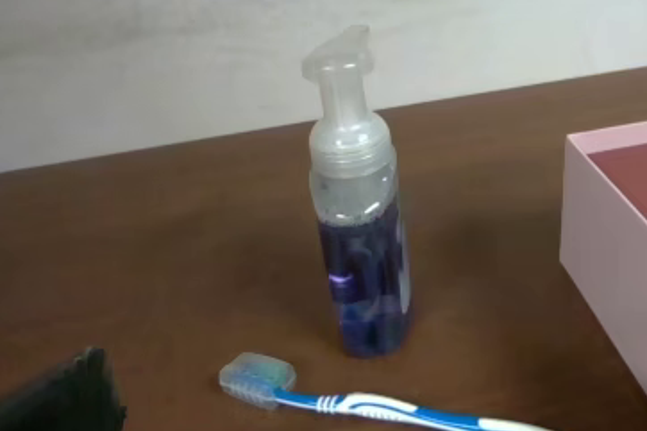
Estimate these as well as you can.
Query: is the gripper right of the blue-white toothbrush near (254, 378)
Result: yes
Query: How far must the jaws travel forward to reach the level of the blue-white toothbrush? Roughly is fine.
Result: about 16 cm
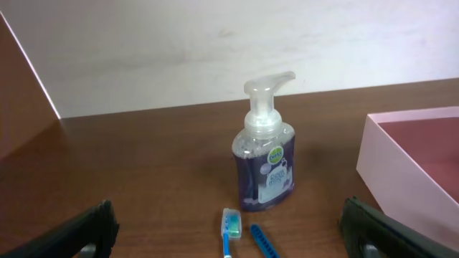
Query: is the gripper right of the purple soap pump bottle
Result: no
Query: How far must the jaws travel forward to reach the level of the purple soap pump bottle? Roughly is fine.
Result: about 15 cm
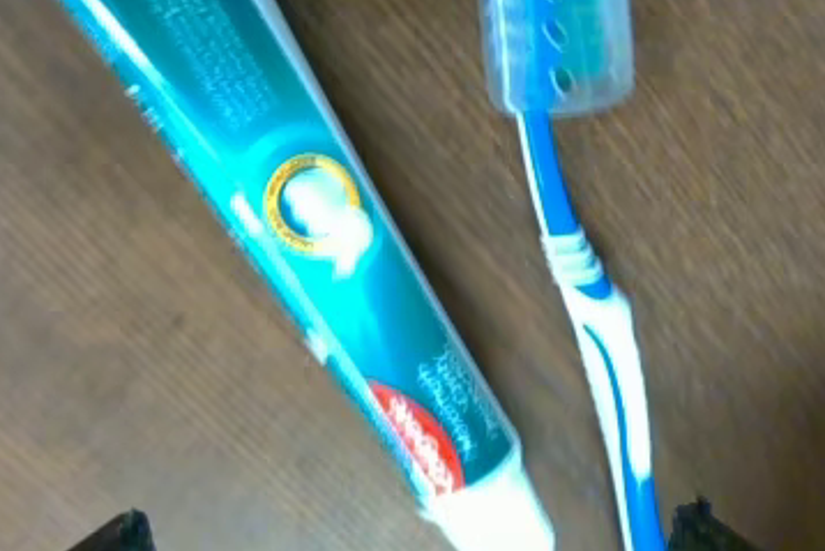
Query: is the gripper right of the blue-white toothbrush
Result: no
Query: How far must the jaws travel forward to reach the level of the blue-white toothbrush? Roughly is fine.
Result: about 6 cm
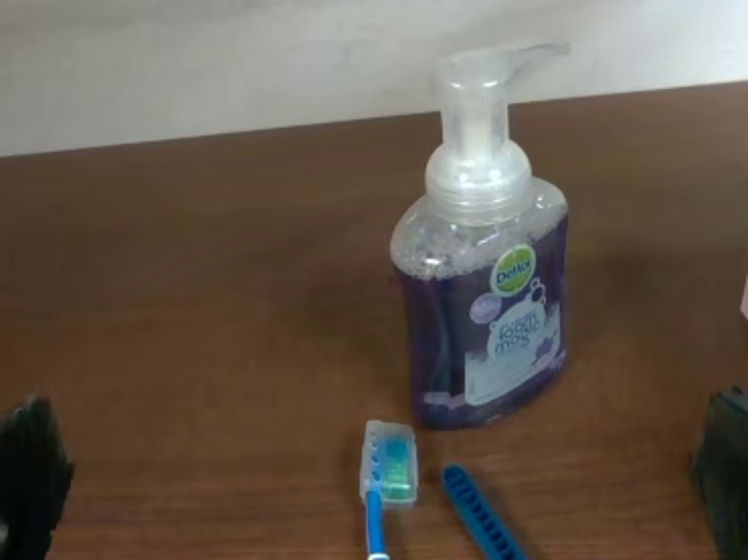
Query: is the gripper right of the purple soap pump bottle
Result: no
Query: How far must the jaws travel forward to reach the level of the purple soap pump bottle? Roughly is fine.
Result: about 15 cm
